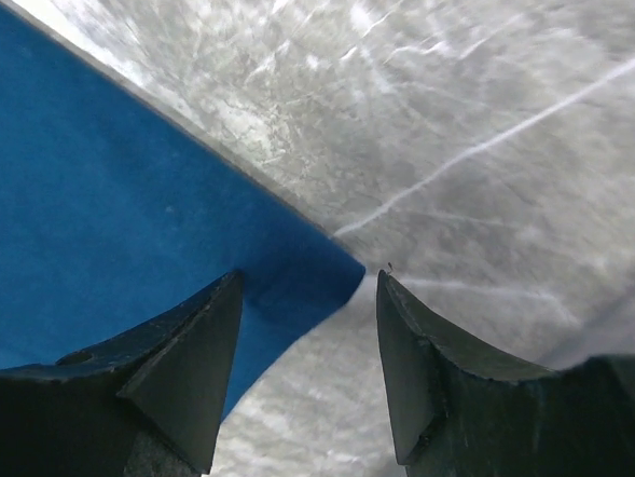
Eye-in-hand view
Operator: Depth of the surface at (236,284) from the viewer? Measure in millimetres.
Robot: That's 141 millimetres.
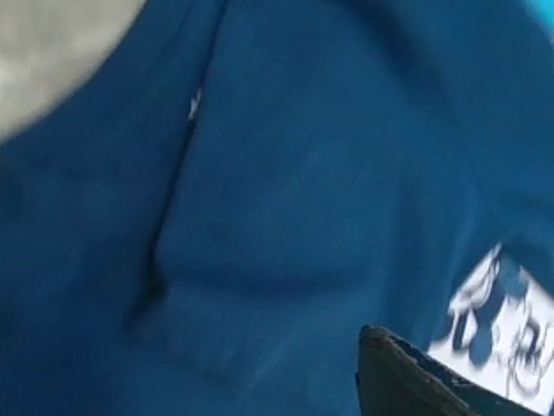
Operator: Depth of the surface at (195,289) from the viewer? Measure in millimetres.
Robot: That's 285 millimetres.
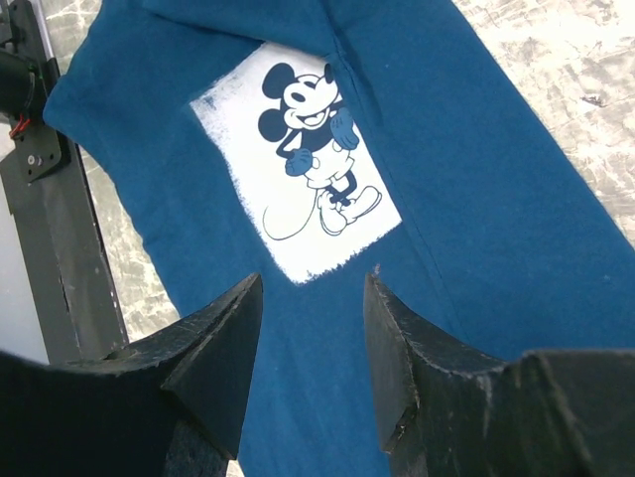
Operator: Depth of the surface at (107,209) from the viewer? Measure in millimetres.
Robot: That's 388 millimetres.
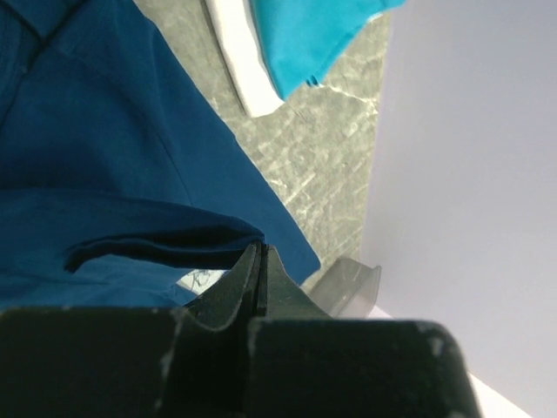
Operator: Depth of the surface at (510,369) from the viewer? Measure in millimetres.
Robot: That's 769 millimetres.
